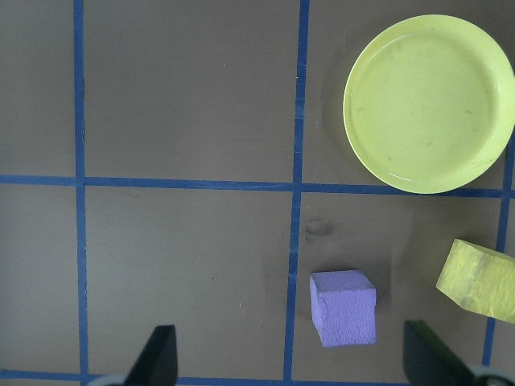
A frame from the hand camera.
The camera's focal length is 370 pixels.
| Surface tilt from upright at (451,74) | 89 deg |
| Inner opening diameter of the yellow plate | 6.9 in |
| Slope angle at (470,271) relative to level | 88 deg |
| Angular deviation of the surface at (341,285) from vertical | 0 deg |
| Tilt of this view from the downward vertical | 7 deg |
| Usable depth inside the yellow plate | 0.6 in |
